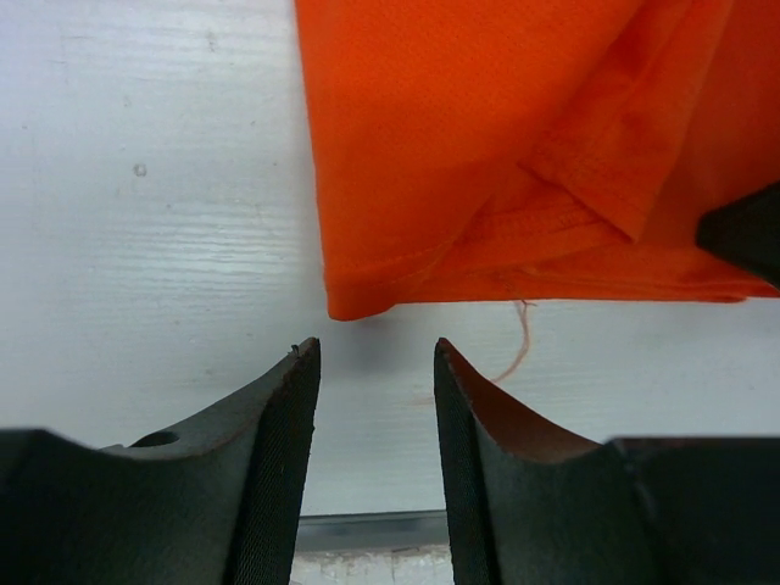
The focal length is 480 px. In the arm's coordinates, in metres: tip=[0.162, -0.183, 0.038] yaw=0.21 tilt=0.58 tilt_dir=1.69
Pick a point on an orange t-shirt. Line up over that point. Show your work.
Orange t-shirt: pixel (488, 146)
Going straight down, the gripper lands at: (369, 336)
Gap right in the picture ≈ 0.032 m
Gap up in the picture ≈ 0.068 m
Picture right, in the arm's axes = (cos(yaw), sin(yaw)) = (cos(0.21), sin(0.21)) = (0.978, 0.208)
Picture up, in the arm's axes = (-sin(yaw), cos(yaw)) = (-0.208, 0.978)
Move = gap right × picture right + gap up × picture up = 0.032 × (0.978, 0.208) + 0.068 × (-0.208, 0.978) = (0.017, 0.073) m
New position = tip + move = (0.162, -0.183) + (0.017, 0.073) = (0.179, -0.110) m
Distance to move = √(0.017² + 0.073²) = 0.075 m
Lined up already (within 0.02 m)? 0.075 ≥ 0.02, so no
